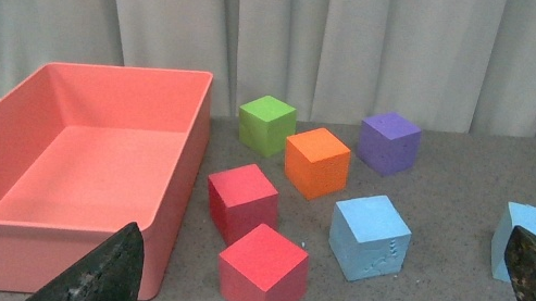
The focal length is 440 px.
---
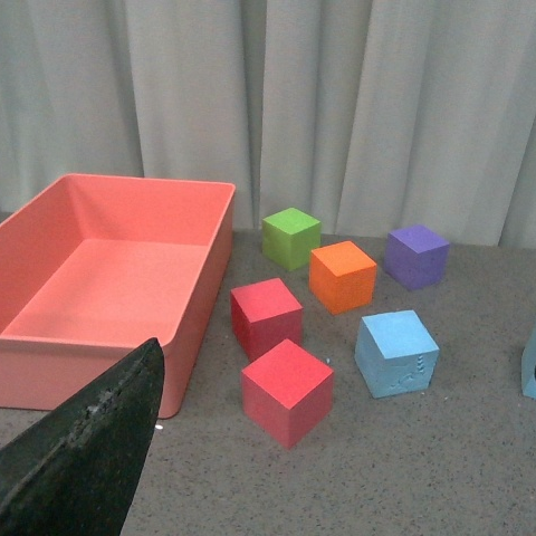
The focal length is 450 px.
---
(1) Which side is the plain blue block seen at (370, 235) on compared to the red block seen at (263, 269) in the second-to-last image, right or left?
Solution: Right.
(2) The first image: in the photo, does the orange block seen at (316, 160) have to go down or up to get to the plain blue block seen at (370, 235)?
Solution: Down.
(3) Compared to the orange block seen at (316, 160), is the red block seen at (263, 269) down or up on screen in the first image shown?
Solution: Down.
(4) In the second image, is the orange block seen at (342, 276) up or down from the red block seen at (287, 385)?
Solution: Up.
